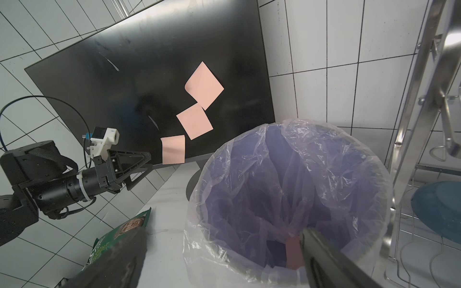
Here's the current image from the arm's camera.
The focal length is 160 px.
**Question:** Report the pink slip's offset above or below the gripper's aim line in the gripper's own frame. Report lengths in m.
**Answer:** About 0.239 m down.

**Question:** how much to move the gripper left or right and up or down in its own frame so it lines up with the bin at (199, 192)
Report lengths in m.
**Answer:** It's 0.042 m left and 0.098 m down.

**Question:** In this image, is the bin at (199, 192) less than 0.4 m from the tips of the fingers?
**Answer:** Yep

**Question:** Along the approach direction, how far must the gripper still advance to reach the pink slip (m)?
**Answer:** Looks like 0.138 m.

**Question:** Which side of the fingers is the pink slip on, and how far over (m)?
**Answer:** Just about 0.140 m right.

